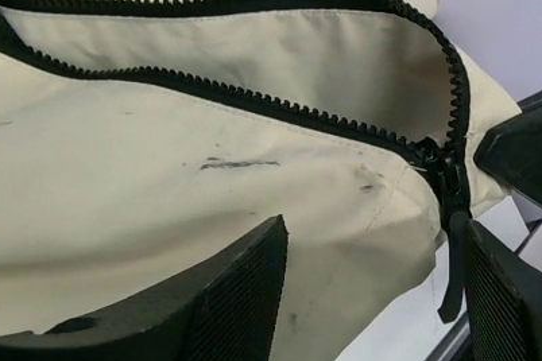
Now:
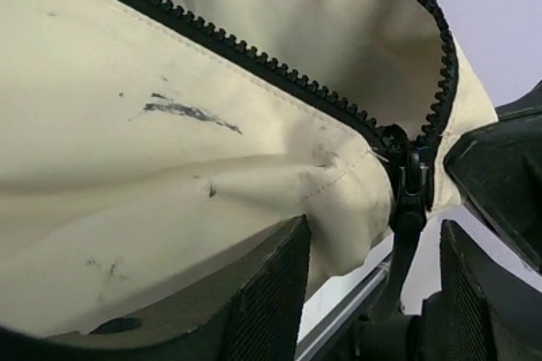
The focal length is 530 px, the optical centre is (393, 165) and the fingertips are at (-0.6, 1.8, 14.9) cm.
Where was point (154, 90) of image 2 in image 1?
[209, 155]
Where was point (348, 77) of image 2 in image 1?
[386, 106]
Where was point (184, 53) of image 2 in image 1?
[230, 119]
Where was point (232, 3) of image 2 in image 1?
[271, 66]
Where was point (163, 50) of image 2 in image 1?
[214, 121]
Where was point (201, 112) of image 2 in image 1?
[249, 164]
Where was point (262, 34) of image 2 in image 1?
[301, 86]
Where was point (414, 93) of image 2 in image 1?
[439, 105]
